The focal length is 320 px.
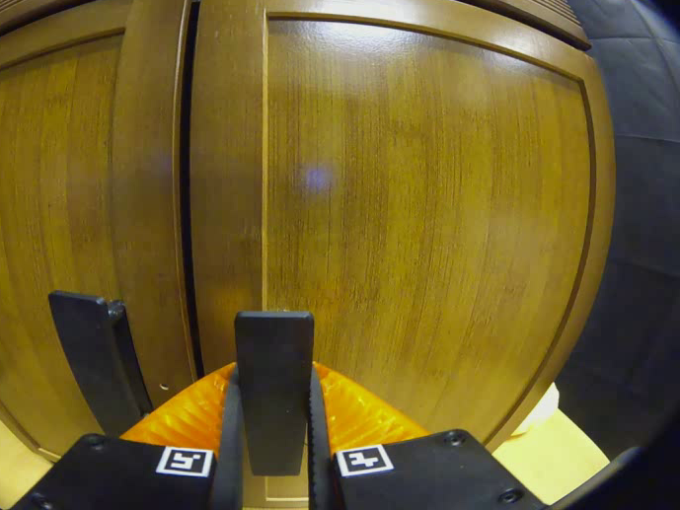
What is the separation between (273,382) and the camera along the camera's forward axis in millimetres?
118

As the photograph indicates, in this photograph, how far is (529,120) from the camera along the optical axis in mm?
160

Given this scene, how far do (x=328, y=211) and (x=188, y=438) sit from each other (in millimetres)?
126

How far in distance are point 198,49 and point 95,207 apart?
0.103 m

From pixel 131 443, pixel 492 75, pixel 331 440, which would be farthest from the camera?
pixel 492 75

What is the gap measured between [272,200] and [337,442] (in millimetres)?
119

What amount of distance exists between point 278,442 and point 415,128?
0.187 meters

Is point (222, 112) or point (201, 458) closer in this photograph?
point (201, 458)

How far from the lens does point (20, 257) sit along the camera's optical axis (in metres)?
0.117

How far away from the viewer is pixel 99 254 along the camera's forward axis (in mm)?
129

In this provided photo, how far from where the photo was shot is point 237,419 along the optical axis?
0.094m

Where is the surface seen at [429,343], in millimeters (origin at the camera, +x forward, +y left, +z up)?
(196, -61, -66)

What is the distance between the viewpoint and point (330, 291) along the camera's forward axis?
0.551ft

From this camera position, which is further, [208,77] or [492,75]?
[492,75]

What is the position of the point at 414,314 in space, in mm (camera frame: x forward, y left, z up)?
(185, -45, -40)

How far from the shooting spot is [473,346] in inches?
8.18

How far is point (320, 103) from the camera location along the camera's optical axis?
0.134m

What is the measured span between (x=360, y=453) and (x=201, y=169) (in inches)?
5.20

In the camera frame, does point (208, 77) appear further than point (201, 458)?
Yes

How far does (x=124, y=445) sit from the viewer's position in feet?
0.190

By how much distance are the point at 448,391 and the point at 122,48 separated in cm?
32.6

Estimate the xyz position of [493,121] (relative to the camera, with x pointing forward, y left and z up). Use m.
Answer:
(0.155, -0.095, 0.083)

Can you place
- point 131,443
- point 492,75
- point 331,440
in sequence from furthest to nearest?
point 492,75 → point 331,440 → point 131,443
